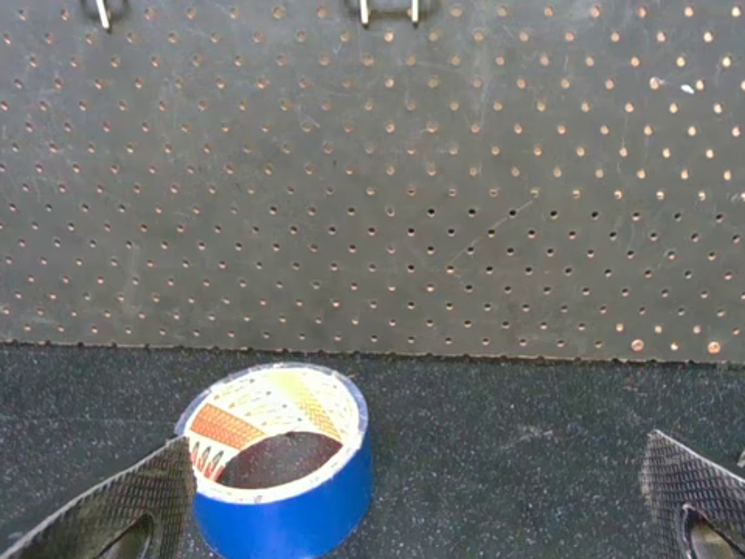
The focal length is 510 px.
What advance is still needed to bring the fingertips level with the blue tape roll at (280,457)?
130 mm
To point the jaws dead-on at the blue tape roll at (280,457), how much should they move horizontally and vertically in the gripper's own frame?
80 mm left; 147 mm down
